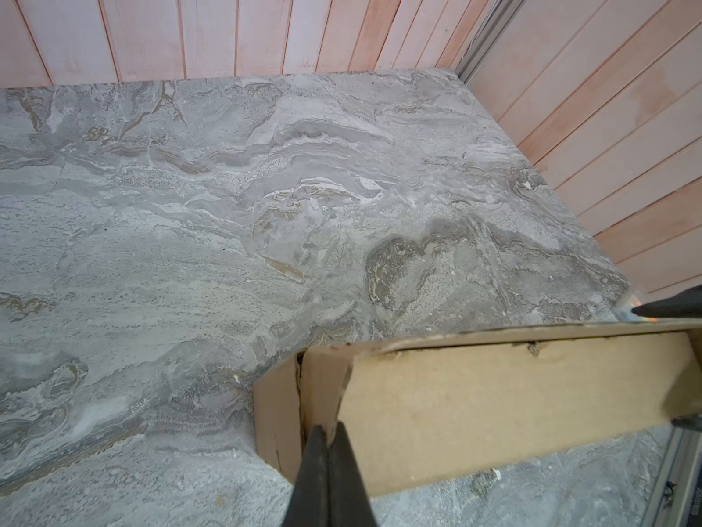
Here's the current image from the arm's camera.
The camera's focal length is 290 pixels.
Of the spot at pixel (363, 92) and the spot at pixel (402, 76), which one is farther from the camera?
the spot at pixel (402, 76)

Which is the more distant of the spot at pixel (607, 96) and the spot at pixel (184, 128)?
the spot at pixel (607, 96)

What's the distance to the spot at pixel (76, 74) from the camera position?
31.0 centimeters

Find the depth of the spot at pixel (413, 25).
55.6 centimeters

For this image, determine the depth of the spot at pixel (180, 251).
27.6 centimeters

How far off is the spot at pixel (413, 25) from the spot at pixel (402, 76)?
7.5 centimeters

